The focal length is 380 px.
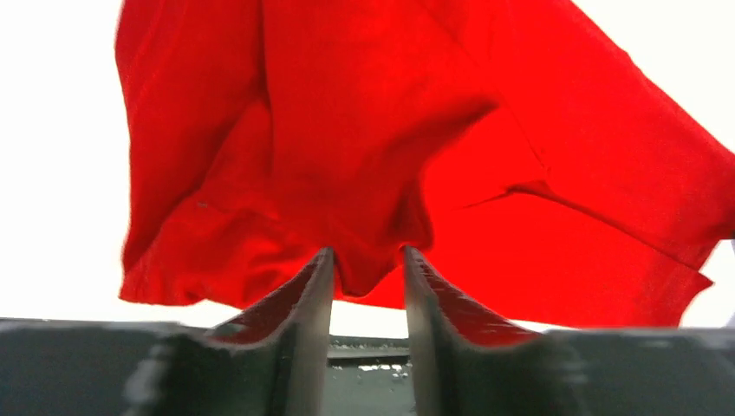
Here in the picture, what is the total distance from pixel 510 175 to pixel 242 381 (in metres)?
0.246

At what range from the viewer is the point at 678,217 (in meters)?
0.391

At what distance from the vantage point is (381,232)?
22.5cm

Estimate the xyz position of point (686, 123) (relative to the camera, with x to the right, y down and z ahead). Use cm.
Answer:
(28.0, -7.8, 33.3)

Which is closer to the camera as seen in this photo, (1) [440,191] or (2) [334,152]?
(2) [334,152]

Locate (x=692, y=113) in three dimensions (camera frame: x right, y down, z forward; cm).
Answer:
(28.5, -8.6, 33.3)

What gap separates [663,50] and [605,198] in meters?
0.120

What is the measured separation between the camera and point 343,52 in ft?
0.588

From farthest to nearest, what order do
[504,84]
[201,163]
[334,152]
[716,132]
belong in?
[716,132]
[504,84]
[334,152]
[201,163]

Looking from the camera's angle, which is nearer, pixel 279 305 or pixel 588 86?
pixel 279 305

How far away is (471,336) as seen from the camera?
0.215 feet

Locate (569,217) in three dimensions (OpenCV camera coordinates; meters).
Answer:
(0.163, 0.007, 0.310)

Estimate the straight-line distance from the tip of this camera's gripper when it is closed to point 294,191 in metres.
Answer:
0.069

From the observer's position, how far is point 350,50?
0.180 meters

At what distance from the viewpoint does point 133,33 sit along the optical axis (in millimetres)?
146

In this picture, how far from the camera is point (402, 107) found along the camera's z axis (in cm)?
20.7

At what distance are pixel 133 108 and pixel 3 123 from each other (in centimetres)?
4.4

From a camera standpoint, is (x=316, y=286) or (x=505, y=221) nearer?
(x=316, y=286)

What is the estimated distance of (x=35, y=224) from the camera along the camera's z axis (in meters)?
0.158

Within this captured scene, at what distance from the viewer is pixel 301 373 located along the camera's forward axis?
6.7 centimetres

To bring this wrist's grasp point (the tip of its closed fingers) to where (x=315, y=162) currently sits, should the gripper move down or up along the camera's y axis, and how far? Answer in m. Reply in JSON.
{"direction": "up", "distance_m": 0.043}

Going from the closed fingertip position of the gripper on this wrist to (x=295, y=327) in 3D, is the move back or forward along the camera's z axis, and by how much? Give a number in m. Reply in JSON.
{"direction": "back", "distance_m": 0.075}

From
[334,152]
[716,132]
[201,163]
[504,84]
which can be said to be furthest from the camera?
[716,132]

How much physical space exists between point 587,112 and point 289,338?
285mm

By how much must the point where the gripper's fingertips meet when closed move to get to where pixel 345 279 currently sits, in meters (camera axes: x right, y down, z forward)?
(-0.015, 0.024, 0.077)

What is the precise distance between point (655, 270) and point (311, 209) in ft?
1.346

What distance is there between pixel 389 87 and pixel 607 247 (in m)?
0.281
